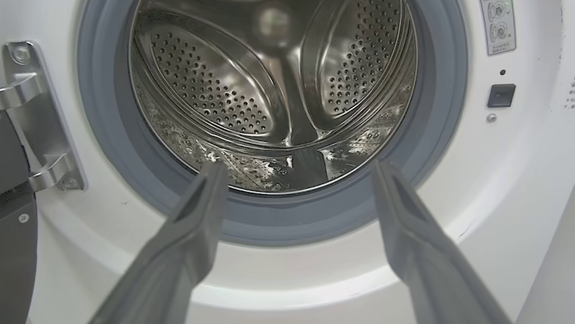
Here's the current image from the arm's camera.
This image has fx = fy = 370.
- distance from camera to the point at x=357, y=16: 658 millimeters
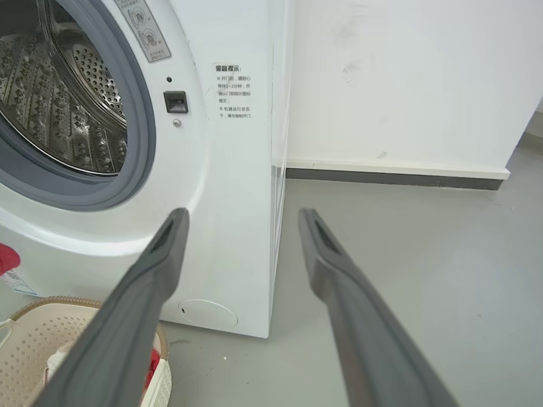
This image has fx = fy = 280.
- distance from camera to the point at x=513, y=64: 712 millimeters
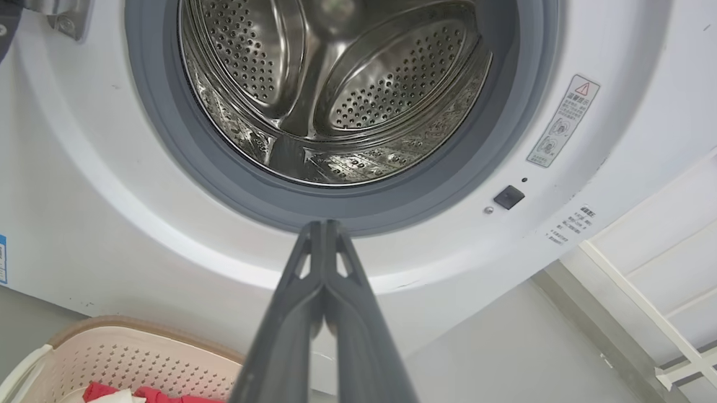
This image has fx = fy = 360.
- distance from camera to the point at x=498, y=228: 392 millimeters
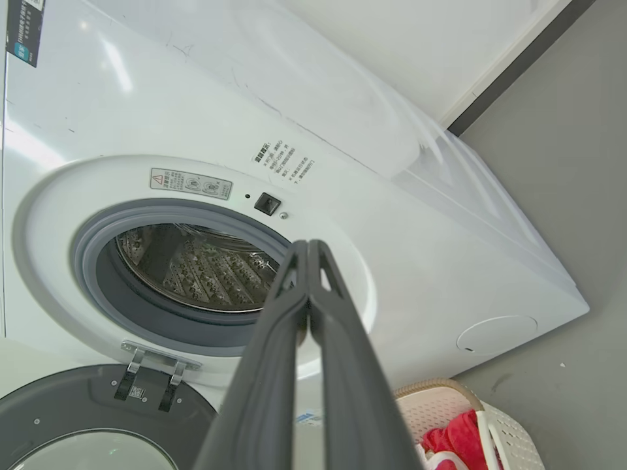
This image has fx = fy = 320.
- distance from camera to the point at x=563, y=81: 667 millimeters
